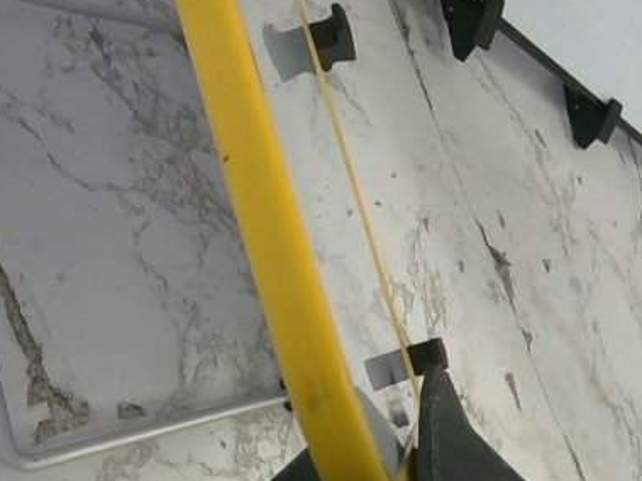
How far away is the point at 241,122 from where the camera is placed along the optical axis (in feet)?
0.230

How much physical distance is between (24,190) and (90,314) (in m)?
0.043

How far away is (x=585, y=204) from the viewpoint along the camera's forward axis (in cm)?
46.2

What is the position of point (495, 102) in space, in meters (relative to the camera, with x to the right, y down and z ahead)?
(0.113, -0.089, 0.429)

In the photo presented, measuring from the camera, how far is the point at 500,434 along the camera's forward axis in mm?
317

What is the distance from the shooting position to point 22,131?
0.229 meters

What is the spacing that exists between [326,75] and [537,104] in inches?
7.99

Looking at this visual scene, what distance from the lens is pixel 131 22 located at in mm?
271

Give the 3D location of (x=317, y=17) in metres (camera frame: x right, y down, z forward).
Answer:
(-0.001, -0.110, 0.344)

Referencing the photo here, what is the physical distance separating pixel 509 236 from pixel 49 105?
25.1 cm

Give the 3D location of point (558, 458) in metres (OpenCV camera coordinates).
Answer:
(0.128, 0.118, 0.339)

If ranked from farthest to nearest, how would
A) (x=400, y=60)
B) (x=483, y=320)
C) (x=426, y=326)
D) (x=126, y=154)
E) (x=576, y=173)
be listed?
(x=576, y=173)
(x=400, y=60)
(x=483, y=320)
(x=426, y=326)
(x=126, y=154)

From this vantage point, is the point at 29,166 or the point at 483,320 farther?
the point at 483,320

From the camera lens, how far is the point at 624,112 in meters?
0.483

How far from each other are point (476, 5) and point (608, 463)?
280 mm

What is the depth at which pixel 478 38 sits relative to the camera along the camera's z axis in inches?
15.08

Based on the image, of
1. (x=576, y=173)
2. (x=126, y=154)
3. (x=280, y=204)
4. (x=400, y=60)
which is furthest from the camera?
(x=576, y=173)

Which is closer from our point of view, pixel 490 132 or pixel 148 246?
pixel 148 246

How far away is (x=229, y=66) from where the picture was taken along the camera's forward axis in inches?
2.85

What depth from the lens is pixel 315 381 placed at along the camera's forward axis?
64 mm

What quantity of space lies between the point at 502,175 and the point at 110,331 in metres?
0.264

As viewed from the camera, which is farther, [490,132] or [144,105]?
[490,132]

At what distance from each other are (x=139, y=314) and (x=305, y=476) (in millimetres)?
153
